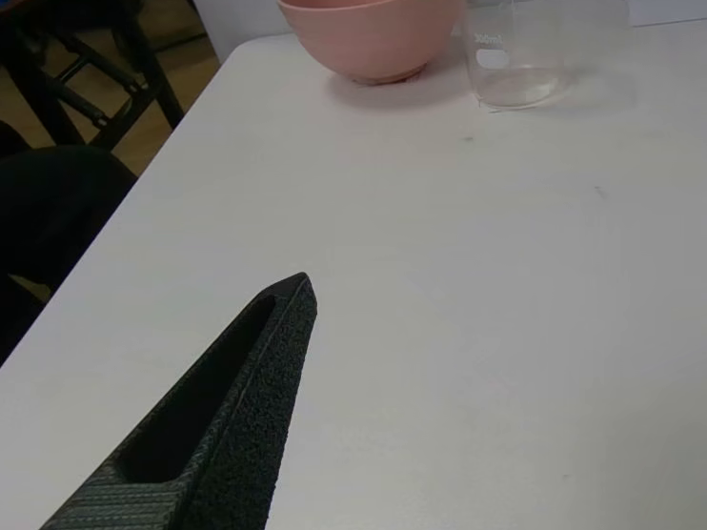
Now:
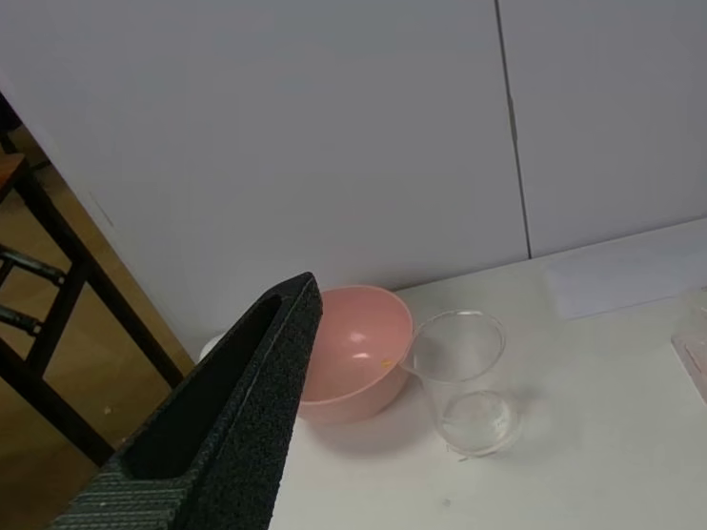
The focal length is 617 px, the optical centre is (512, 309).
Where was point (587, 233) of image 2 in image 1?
out of view
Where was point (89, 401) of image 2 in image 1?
hidden
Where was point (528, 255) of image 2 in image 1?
out of view
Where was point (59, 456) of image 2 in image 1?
hidden
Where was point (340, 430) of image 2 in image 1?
[367, 91]
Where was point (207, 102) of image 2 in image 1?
out of view
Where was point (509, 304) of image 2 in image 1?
[573, 13]
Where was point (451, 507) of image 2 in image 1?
[474, 143]
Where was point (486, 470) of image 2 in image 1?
[521, 119]
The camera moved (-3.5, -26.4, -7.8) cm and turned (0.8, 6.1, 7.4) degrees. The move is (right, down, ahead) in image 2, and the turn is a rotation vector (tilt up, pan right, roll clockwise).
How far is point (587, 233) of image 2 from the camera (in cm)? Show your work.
Same point in image 1: out of view, so can't triangulate
Depth by eye ≈ 72.2 cm
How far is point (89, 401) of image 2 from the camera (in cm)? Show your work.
Same point in image 1: hidden, so can't triangulate
Depth by eye ≈ 165.8 cm
